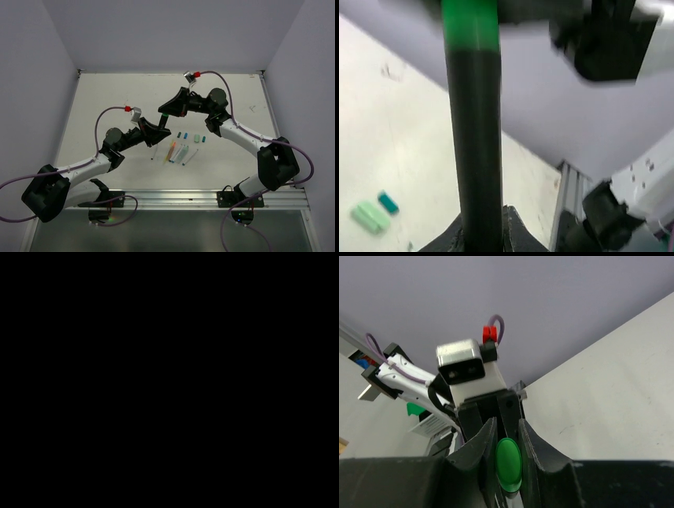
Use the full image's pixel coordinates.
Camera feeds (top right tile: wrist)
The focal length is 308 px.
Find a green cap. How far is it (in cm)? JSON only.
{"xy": [469, 16], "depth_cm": 7.7}
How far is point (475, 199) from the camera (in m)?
0.096
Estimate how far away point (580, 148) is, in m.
0.770
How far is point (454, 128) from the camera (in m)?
0.090
